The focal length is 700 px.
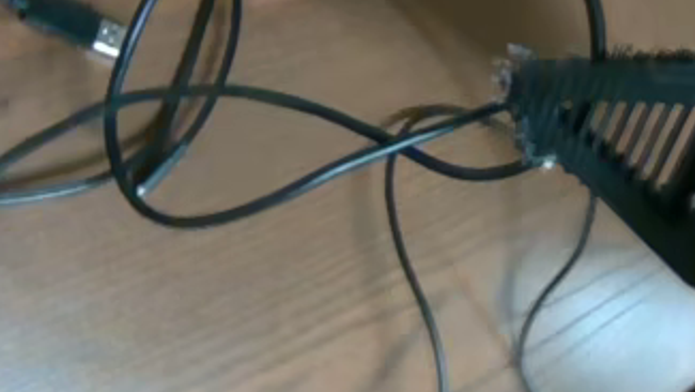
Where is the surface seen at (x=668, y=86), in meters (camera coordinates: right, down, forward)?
(0.086, -0.029, 0.181)

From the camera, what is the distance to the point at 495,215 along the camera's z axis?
43.9 cm

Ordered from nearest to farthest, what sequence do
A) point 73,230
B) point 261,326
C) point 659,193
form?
point 659,193, point 73,230, point 261,326

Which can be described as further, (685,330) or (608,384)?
(685,330)

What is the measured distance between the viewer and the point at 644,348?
21.23 inches

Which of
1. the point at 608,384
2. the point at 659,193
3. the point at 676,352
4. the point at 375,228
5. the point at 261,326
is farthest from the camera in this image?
the point at 676,352

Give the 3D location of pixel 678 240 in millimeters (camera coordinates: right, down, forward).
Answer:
(92, 13, 188)

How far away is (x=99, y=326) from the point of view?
0.961 feet

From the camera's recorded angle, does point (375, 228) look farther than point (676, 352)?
No

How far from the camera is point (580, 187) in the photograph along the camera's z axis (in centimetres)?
49.4

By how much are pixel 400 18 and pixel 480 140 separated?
92mm

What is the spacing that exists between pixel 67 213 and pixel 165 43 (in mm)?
86

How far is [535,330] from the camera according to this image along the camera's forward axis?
18.05 inches

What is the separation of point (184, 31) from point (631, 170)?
21.0 centimetres

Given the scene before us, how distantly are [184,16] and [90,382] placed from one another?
0.538ft

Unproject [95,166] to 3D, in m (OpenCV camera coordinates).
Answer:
(-0.104, -0.012, 0.294)

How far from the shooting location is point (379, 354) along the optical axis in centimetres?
37.9

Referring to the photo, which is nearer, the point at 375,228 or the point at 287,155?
the point at 287,155

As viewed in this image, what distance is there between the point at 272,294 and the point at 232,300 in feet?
0.071

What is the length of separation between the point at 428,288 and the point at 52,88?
0.224m

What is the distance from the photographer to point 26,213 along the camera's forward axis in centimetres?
27.8

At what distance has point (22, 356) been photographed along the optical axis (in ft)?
0.902

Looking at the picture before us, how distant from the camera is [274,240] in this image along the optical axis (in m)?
0.343
